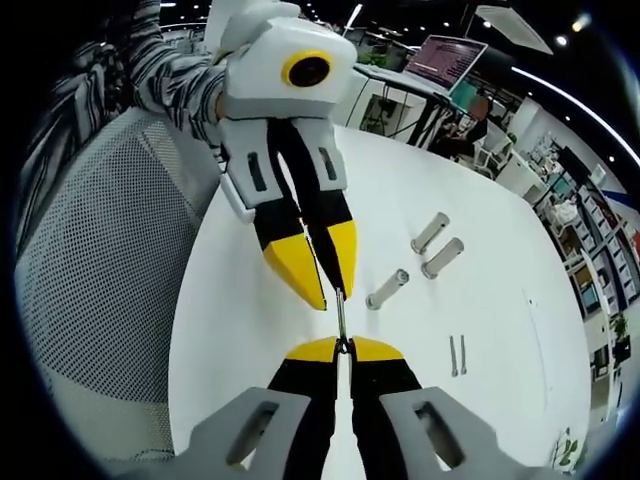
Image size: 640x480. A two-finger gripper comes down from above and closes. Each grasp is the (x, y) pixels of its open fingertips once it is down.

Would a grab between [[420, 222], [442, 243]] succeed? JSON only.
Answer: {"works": true}

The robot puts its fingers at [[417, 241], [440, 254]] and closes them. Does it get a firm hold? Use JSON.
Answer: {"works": false, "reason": "misses"}

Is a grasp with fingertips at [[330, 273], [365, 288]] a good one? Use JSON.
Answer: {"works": false, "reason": "misses"}

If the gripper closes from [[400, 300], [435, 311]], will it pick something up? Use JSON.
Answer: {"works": false, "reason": "misses"}

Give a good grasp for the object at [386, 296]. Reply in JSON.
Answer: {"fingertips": [[364, 282], [408, 297]]}

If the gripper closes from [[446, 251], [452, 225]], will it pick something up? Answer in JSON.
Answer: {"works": false, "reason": "finger_hits_object"}

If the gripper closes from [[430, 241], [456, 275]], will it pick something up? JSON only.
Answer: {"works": true}

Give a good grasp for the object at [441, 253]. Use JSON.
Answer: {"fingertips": [[433, 245], [454, 270]]}

